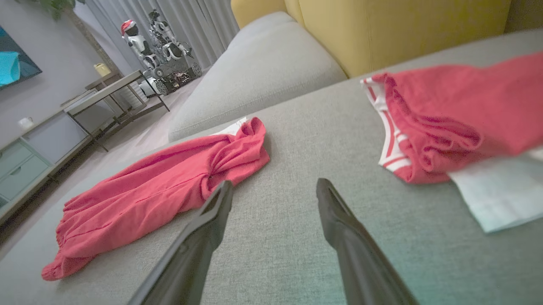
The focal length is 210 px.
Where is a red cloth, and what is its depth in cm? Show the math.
Position in the image: (164, 185)
Endpoints: (57, 242), (264, 133)
Size in the image = sqrt((264 - 57)^2 + (242 - 133)^2) = 234 px
True size: about 27.4 cm
Distance from the camera = focal length * true size / size in the image = 210 * 27.4 / 234 = 24.6 cm
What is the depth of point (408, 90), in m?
0.180
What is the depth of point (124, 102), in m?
2.737
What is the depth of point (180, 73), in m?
3.009
